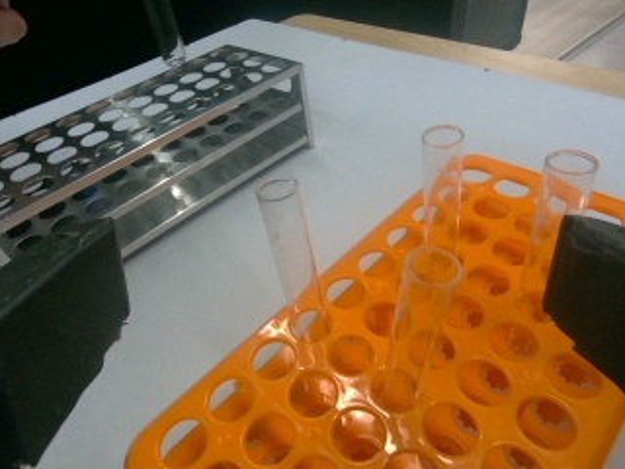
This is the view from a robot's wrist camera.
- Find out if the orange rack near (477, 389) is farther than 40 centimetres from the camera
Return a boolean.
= False
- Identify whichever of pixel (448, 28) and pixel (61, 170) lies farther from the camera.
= pixel (448, 28)
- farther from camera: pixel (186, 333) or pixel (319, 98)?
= pixel (319, 98)
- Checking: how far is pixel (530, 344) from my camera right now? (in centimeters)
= 16.8
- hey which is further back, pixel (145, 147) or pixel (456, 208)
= pixel (145, 147)
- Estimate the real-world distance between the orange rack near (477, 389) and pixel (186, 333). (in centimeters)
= 16.1
